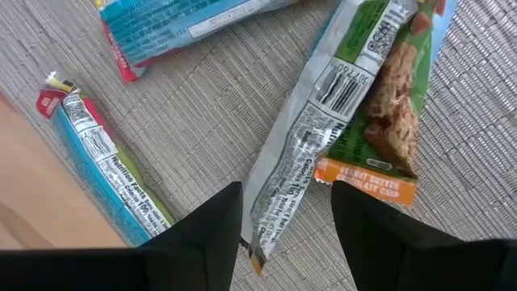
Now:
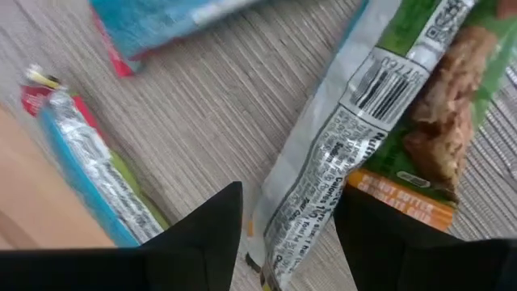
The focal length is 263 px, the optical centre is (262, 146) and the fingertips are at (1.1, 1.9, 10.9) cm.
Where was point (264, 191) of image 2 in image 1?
[251, 177]
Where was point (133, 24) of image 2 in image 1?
[140, 37]
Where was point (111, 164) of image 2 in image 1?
[117, 158]
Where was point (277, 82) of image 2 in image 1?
[261, 85]
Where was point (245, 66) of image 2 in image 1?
[234, 72]
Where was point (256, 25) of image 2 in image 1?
[243, 38]
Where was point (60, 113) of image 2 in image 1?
[72, 113]
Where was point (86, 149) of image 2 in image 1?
[95, 144]
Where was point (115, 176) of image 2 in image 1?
[121, 168]
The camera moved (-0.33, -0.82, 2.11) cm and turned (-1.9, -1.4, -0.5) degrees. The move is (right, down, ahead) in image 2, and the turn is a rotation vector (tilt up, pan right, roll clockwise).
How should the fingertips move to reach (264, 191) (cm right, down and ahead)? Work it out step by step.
In image 1: (251, 177)
Lens distortion: small
With the camera's turn undone = (251, 177) rotated by (1.9, 1.4, 0.5) degrees = (257, 168)
Disparity in y = 168 − 191 = -23 px
Pixels from centre = 168 − 146 = 22 px
Depth = (focal length × move down − pixels from centre × move ahead) / disparity = (263 × (-0.82) − 22 × 2.11) / (-23) = (-215.66 − 46.42) / (-23) = -262.08 / (-23) = 11.4 cm
Right of the camera = (x − centre x) × depth / focal length = (264 − 262) × 11.4 / 263 = 0.1 cm
Down from the camera = (y − centre y) × depth / focal length = (191 − 146) × 11.4 / 263 = 2.0 cm
Offset = (right, down, depth) − fingertips = (0.1, 2.0, 11.4) − (1.1, 1.9, 10.9) = (-1.0, 0.1, 0.5) cm
If I closed now, would that point be between the fingertips? yes
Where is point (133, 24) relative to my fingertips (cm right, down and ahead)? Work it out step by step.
In image 1: (140, 37)
Lens distortion: small
With the camera's turn undone = (140, 37) rotated by (1.9, 1.4, 0.5) degrees = (147, 27)
Disparity in x = 147 − 133 = 14 px
Pixels from centre = 147 − 262 = -115 px
Depth = (focal length × move right − pixels from centre × move ahead) / disparity = (263 × (-0.33) − (-115) × 2.11) / 14 = (-86.79 − (-242.65)) / 14 = 155.86 / 14 = 11.1 cm
Right of the camera = (x − centre x) × depth / focal length = (133 − 262) × 11.1 / 263 = -5.4 cm
Down from the camera = (y − centre y) × depth / focal length = (24 − 146) × 11.1 / 263 = -5.1 cm
Offset = (right, down, depth) − fingertips = (-5.4, -5.1, 11.1) − (1.1, 1.9, 10.9) = (-6.5, -7.0, 0.2) cm
If I closed now, would that point be between the fingertips? no
